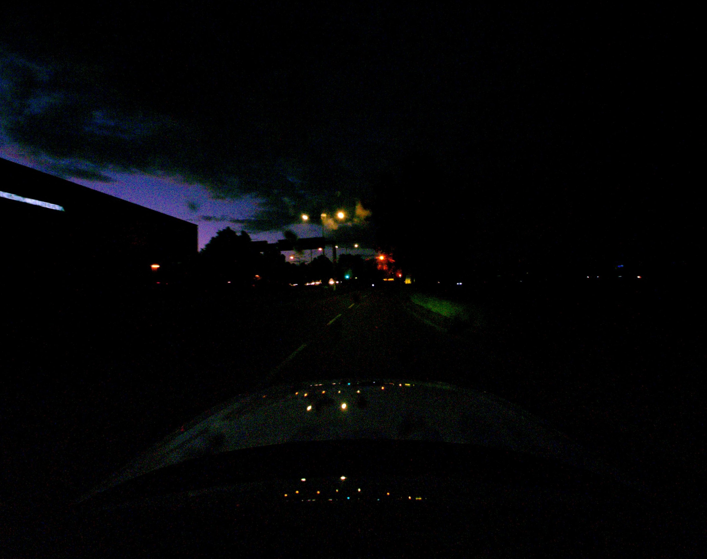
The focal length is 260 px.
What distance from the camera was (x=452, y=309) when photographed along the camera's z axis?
864 cm

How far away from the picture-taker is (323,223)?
91.3ft

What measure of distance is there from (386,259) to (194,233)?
50.3 m

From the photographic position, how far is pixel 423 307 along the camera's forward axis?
1207 cm

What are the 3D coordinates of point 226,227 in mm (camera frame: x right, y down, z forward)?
(-28927, -10918, 57901)

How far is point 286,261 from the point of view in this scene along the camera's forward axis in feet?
239

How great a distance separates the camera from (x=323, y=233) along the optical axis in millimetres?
27740

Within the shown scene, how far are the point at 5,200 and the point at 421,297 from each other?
4582 cm

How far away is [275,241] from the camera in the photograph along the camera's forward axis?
37542 millimetres

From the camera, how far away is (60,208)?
34.3 metres

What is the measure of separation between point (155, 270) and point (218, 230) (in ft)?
55.3

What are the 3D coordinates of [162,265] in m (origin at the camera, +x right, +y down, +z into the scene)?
(-38.62, -2.32, 52.04)

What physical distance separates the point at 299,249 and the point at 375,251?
11437 millimetres

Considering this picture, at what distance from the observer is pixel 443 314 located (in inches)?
370

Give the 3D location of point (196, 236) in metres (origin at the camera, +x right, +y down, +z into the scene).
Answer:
(-37.68, -9.50, 61.67)

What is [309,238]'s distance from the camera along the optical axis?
38145 millimetres
